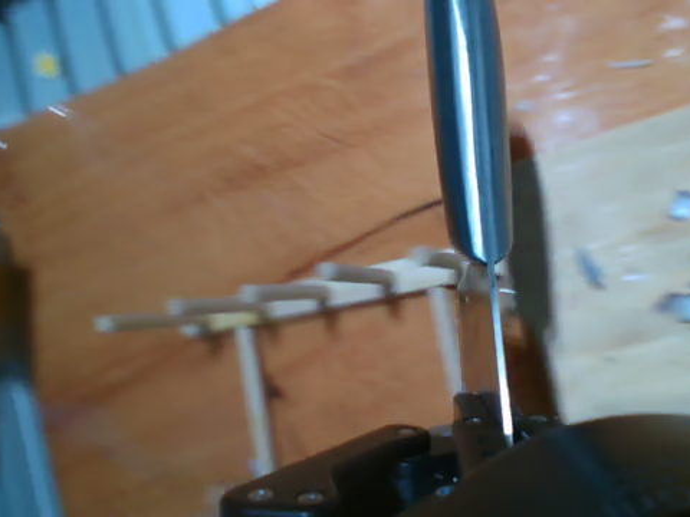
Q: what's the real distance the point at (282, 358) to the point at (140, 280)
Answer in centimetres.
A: ~12.5 cm
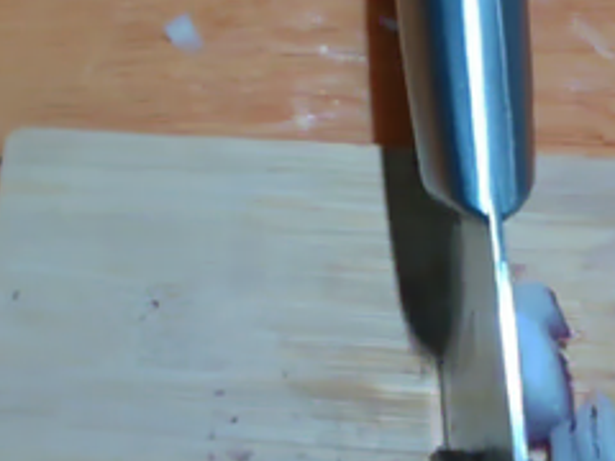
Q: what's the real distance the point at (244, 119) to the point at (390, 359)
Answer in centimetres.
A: ~7.5 cm
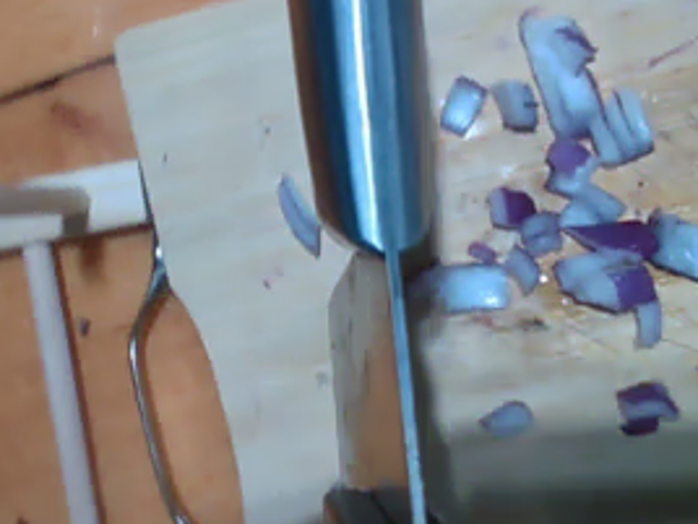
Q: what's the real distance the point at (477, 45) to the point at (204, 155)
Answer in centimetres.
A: ~8.5 cm
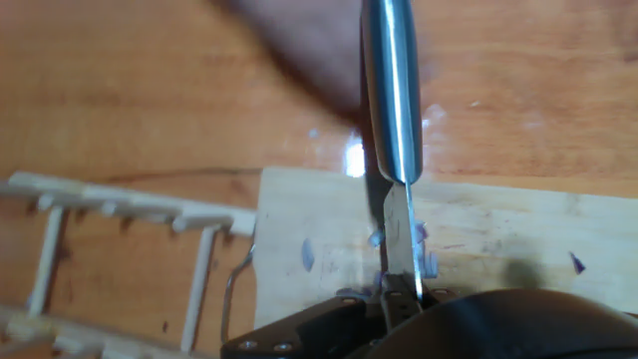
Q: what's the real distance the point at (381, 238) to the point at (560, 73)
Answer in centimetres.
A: ~19.8 cm
